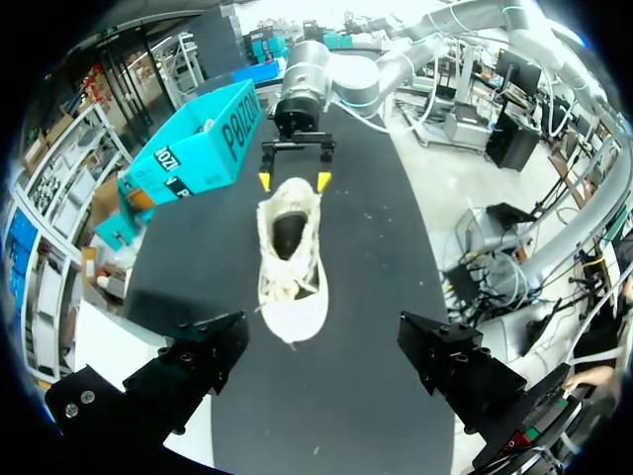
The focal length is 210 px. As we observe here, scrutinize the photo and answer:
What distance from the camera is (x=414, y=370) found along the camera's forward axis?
0.767 ft

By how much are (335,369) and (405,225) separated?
26.2cm

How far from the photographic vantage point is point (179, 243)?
1.271ft

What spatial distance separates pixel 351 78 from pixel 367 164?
202 millimetres

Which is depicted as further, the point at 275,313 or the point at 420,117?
the point at 420,117

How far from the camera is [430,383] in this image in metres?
0.07

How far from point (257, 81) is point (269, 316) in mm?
1535

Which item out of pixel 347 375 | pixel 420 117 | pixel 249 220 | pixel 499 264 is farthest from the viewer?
pixel 420 117

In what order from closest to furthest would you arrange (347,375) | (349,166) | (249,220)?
(347,375) → (249,220) → (349,166)

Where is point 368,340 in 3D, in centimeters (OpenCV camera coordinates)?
(6.4, 13.5, 26.5)

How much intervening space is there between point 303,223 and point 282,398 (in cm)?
25.1

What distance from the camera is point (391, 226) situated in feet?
1.16

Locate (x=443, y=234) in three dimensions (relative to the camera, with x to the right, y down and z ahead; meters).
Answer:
(0.691, -0.055, 1.055)

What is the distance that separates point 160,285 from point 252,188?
0.30 meters

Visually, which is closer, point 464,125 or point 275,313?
point 275,313

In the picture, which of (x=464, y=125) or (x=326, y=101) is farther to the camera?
(x=464, y=125)

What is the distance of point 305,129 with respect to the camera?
32.7cm

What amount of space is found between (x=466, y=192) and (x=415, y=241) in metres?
1.41

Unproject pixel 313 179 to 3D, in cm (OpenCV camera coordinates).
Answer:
(-2.0, -13.6, 43.0)

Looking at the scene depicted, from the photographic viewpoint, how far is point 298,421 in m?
0.21

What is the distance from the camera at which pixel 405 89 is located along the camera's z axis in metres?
2.28

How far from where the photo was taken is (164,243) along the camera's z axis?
1.292 ft

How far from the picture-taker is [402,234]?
343 millimetres
